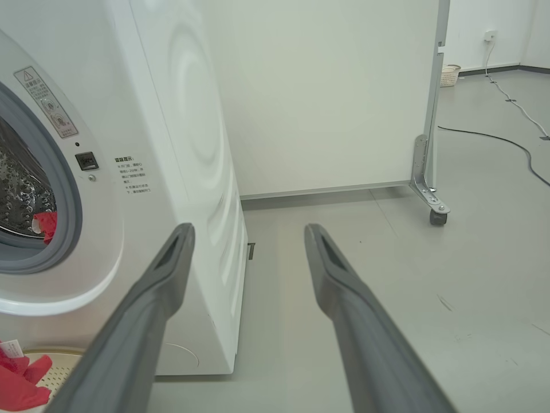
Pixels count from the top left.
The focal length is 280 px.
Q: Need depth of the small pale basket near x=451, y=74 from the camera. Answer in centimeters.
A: It's 213.2 centimeters away.
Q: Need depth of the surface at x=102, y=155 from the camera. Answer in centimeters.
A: It's 27.8 centimeters away.
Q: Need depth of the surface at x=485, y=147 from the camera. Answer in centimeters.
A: It's 121.6 centimeters away.
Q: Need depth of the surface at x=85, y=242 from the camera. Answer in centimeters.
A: It's 34.0 centimeters away.
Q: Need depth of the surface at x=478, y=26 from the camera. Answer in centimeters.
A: It's 223.8 centimeters away.
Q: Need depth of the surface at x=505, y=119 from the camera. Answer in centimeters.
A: It's 145.4 centimeters away.
